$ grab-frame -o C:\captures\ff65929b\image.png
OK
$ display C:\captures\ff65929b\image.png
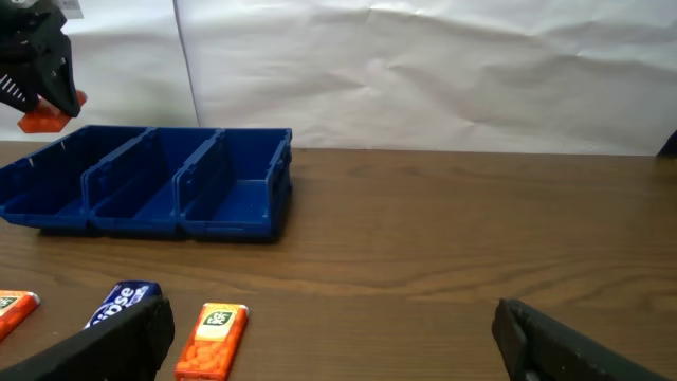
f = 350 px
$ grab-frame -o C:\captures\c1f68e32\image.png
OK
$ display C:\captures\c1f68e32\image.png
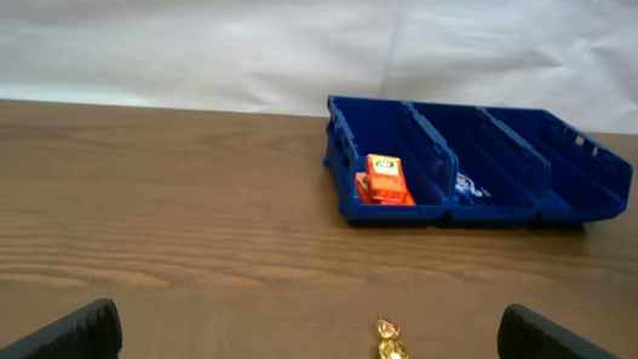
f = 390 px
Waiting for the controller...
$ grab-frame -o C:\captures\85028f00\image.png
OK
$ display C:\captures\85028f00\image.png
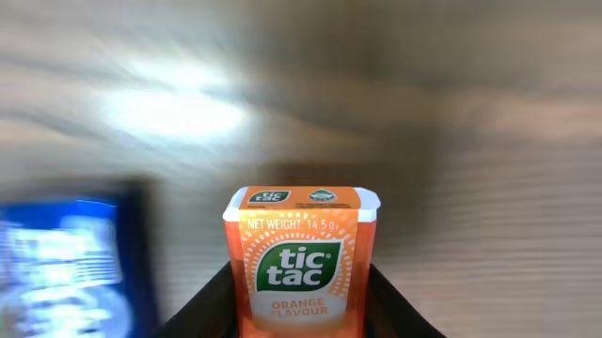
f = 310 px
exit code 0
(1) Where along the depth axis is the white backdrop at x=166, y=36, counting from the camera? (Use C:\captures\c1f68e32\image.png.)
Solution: 536 millimetres.
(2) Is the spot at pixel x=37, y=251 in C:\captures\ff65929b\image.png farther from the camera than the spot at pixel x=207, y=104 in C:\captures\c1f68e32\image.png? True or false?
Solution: False.
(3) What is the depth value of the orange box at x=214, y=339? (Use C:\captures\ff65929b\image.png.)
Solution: 264 millimetres.
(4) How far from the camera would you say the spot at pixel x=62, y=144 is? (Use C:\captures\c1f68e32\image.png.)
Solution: 462 millimetres.
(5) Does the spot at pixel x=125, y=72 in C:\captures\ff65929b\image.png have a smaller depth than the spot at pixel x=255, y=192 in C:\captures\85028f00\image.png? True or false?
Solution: False.
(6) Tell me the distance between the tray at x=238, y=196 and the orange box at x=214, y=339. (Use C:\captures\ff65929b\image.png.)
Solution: 235 millimetres.
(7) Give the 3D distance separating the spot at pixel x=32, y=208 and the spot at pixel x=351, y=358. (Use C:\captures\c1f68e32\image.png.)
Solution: 324 millimetres.
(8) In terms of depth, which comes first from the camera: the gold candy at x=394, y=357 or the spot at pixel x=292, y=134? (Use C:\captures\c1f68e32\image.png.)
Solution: The gold candy at x=394, y=357.
